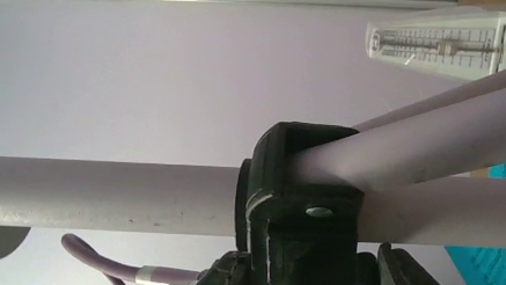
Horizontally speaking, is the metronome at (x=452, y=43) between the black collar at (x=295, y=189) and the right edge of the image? Yes.
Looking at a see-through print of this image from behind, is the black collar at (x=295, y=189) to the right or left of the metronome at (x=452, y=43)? Right.
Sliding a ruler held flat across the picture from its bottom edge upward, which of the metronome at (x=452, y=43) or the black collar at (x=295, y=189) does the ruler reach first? The black collar.
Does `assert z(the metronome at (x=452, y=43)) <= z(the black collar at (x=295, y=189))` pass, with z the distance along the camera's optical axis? No.
